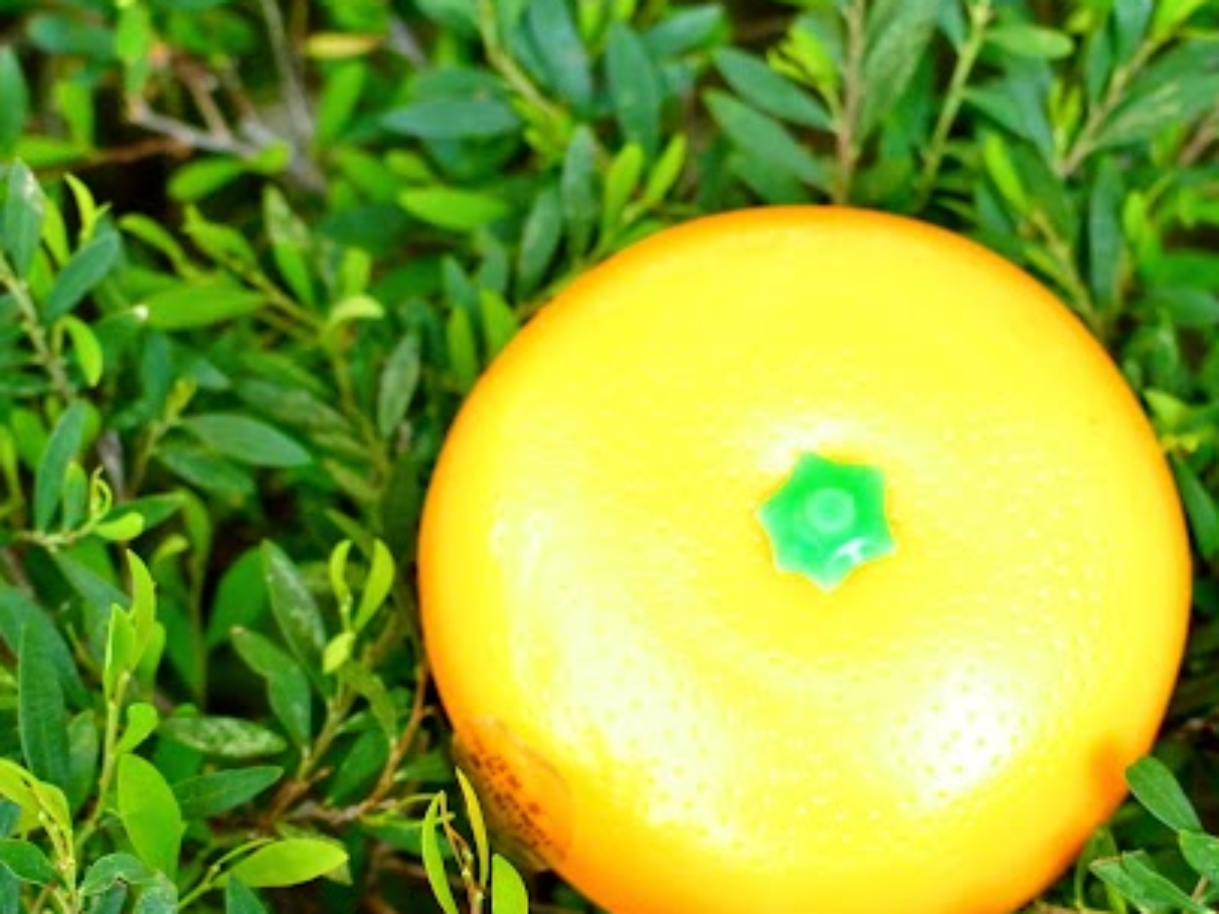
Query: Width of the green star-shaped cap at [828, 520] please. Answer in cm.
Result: About 1.1 cm, judging by the image.
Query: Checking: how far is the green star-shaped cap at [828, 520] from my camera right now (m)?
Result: About 0.218 m.
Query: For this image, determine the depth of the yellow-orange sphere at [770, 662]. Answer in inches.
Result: Roughly 8.8 in.
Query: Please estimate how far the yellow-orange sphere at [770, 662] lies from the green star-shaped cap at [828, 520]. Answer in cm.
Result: Best guess: 1.3 cm.
